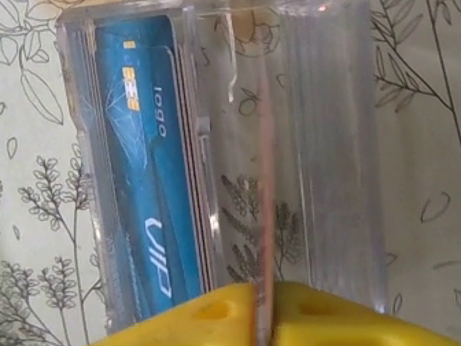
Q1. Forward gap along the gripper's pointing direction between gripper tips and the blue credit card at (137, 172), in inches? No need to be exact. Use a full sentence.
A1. The along-axis distance from the fingertips to the blue credit card at (137, 172) works out to 2 in.

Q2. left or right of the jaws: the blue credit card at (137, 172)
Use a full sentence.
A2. To center on the blue credit card at (137, 172), the arm must translate left.

